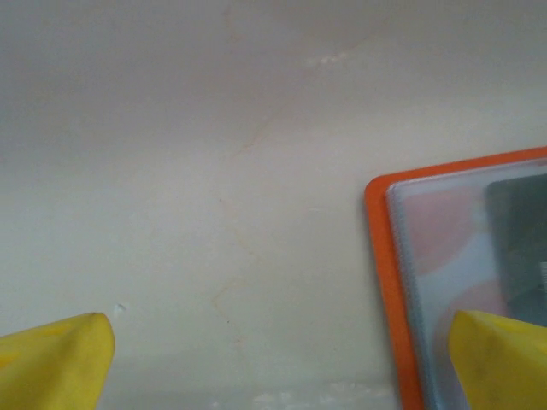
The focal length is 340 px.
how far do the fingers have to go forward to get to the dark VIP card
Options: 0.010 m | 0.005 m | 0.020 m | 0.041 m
0.041 m
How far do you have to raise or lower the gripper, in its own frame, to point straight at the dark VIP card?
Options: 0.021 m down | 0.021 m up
0.021 m up
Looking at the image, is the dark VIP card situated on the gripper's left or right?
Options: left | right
right
